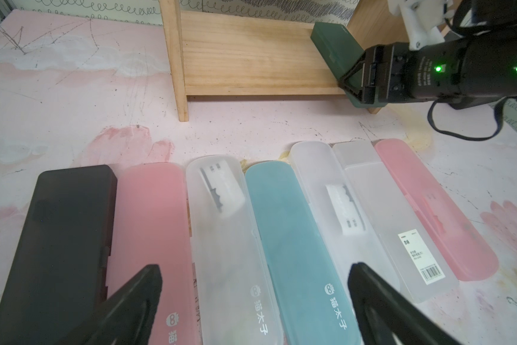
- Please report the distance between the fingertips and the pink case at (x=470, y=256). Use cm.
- 36 centimetres
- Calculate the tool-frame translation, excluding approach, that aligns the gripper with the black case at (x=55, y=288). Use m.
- 0.18 metres left; 0.08 metres down
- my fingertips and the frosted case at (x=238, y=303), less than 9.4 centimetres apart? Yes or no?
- no
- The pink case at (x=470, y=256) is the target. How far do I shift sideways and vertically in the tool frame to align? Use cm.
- 30 centimetres right; 15 centimetres down
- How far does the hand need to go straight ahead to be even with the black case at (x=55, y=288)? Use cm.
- 5 centimetres
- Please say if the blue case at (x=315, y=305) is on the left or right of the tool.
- right
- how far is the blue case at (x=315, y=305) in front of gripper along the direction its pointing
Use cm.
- 6 centimetres
